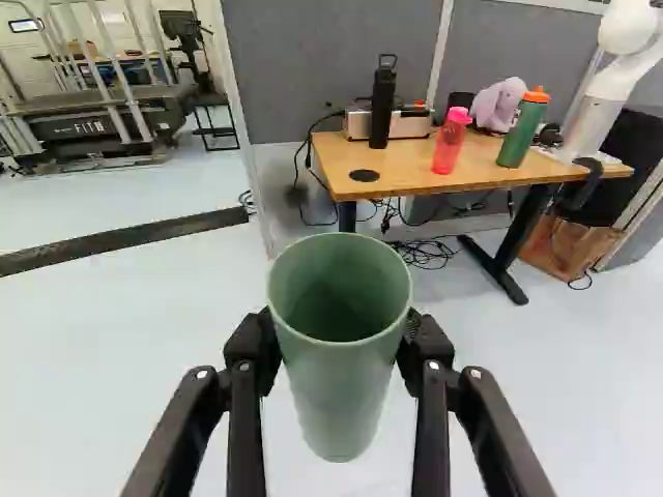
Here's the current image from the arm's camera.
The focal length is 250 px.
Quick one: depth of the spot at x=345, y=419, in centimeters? 14.4 centimeters.
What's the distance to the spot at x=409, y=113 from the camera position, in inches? 37.8 inches.
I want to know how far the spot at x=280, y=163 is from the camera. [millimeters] 1178 millimeters.
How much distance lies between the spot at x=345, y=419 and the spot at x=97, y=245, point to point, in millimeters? 2090 millimeters.
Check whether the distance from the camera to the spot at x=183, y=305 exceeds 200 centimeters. No.
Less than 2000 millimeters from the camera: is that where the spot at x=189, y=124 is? No.
